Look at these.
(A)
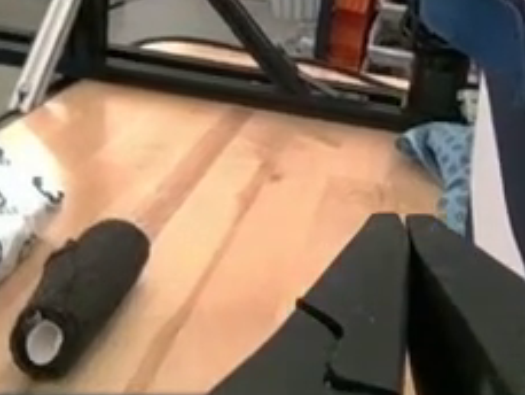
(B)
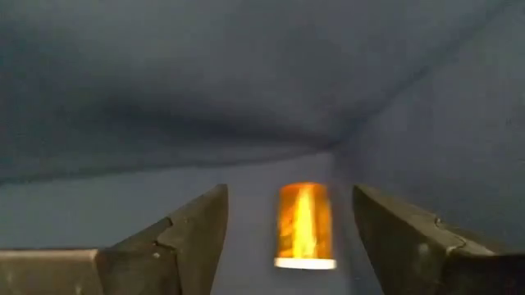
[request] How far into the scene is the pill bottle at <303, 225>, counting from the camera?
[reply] 22.7 cm.
